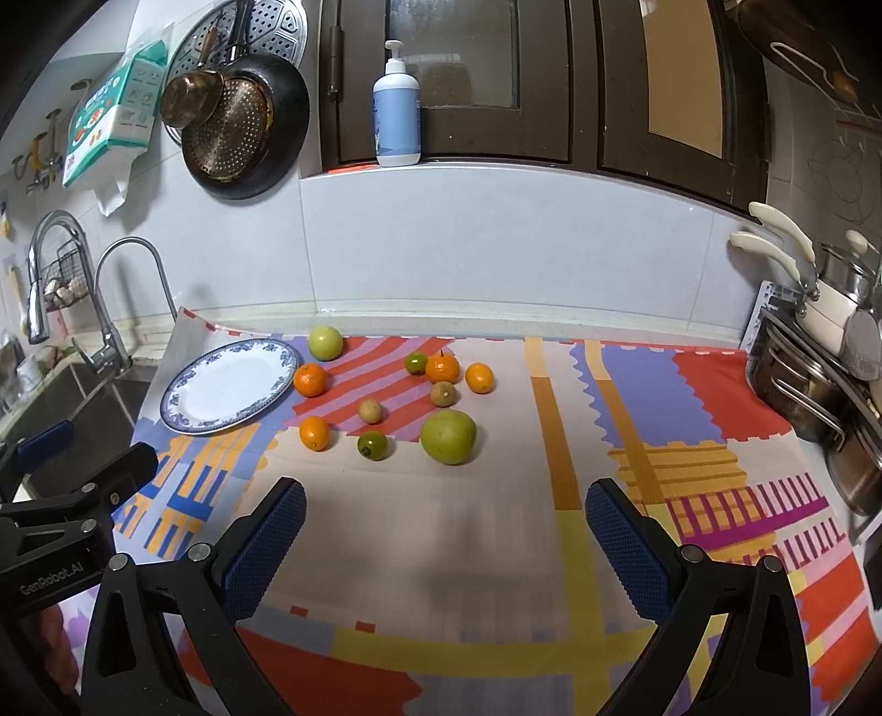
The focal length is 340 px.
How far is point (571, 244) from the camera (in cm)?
39.6
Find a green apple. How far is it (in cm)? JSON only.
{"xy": [326, 343], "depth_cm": 43.1}
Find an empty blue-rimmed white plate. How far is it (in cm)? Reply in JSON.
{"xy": [175, 401], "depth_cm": 35.7}
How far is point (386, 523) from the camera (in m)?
0.251
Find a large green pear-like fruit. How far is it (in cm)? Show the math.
Position in the image: (448, 437)
Edges: (420, 430), (475, 443)
Size in pixels = √((475 − 420)² + (443 − 430)²) = 57 px
Real size ≈ 4.8 cm
Distance = focal length × real size ÷ size in pixels = 340 × 4.8 ÷ 57 = 28.6 cm
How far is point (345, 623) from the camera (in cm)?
17.9
